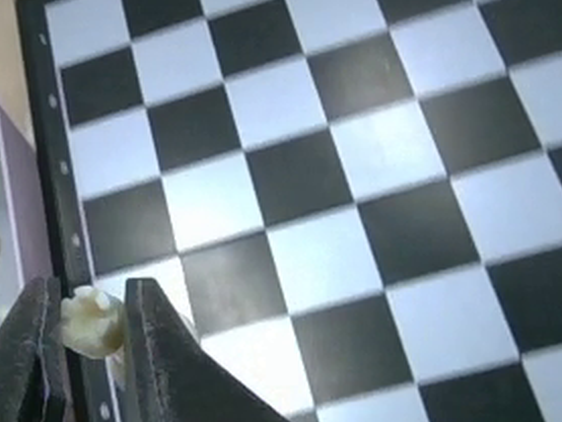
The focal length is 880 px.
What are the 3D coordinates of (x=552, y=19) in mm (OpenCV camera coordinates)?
(92, -67, 332)

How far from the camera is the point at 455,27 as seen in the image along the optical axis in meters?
0.34

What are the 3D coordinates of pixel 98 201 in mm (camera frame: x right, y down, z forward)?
(-69, -3, 325)

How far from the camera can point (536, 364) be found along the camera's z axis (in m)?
0.28

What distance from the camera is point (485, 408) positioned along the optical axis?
0.916 feet

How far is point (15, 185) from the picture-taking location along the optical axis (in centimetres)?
30.1

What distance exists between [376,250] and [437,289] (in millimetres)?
23

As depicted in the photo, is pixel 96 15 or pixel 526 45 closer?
pixel 526 45

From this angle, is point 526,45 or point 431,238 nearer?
point 431,238

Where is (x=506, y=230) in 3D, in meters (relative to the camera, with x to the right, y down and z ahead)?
(0.070, 0.006, 0.302)

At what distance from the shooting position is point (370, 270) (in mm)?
301

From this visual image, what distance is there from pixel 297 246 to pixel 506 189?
0.07 meters

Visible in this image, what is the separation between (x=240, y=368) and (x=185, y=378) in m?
0.20

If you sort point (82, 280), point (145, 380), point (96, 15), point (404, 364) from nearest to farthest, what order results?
point (145, 380), point (404, 364), point (82, 280), point (96, 15)

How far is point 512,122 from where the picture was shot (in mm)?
317

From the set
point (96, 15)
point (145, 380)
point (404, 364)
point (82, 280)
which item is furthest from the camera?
point (96, 15)

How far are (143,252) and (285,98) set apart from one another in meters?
0.08

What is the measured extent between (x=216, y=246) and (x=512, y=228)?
0.10 meters

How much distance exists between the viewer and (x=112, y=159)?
0.33m

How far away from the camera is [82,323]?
0.14 meters

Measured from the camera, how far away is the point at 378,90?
32.9 centimetres

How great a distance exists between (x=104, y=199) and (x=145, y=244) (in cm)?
2.5
